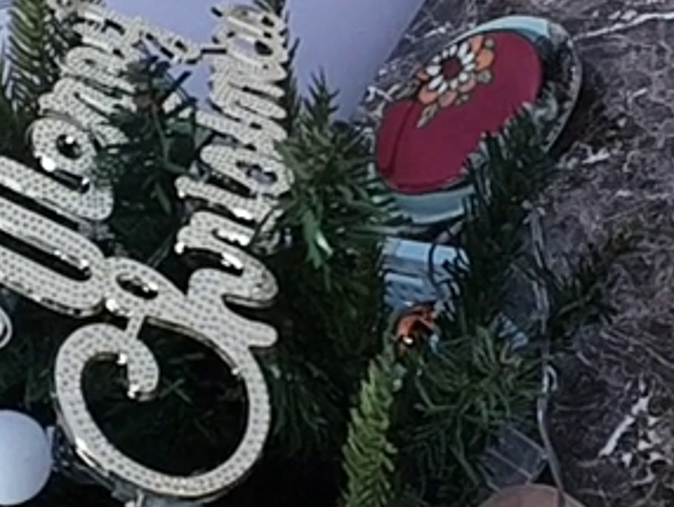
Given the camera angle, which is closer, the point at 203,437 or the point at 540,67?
the point at 203,437

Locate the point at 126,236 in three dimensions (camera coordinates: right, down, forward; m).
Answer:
(-0.041, -0.003, 0.155)

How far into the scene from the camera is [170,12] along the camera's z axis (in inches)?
28.01

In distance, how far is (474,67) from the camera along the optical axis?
0.63 meters

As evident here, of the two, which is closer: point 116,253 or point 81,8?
point 116,253

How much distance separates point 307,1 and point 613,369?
512 millimetres

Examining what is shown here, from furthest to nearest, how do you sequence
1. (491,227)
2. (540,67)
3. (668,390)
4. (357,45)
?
(357,45) → (540,67) → (668,390) → (491,227)

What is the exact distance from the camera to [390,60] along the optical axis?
2.559 ft

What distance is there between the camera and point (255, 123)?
18.3cm

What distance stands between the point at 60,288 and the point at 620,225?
40.2 cm

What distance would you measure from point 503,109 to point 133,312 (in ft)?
1.58

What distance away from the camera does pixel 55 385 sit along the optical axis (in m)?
0.13

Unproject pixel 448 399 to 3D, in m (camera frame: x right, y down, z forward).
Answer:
(0.027, 0.034, 0.189)

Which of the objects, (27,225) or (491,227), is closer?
(27,225)

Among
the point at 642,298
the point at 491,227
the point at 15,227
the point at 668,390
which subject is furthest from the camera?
the point at 642,298

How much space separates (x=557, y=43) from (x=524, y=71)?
35 mm

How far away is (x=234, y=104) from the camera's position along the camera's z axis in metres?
0.18

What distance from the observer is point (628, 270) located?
453 millimetres

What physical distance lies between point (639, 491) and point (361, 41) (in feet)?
1.90

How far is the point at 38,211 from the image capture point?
0.15 metres

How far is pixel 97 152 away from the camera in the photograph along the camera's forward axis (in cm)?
15.8

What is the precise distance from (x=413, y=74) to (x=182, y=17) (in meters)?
0.22

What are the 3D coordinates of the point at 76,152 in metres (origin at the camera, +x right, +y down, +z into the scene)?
(-0.053, -0.021, 0.158)
